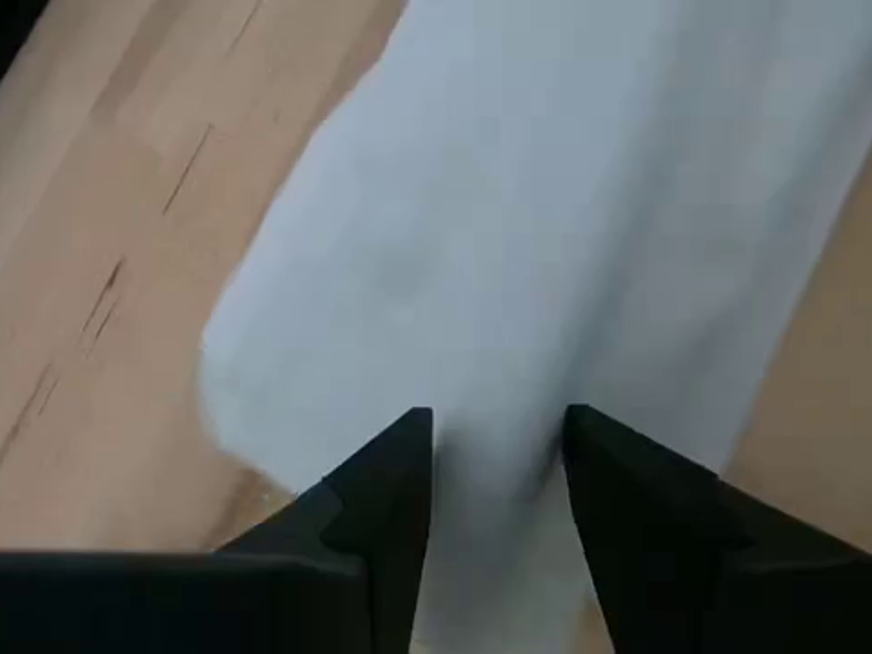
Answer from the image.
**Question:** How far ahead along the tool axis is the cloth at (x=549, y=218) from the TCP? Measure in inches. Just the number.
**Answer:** 2.2

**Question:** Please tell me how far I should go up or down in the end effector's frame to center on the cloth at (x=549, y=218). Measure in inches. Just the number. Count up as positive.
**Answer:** 1.2

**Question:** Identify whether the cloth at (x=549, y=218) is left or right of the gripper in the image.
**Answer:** right

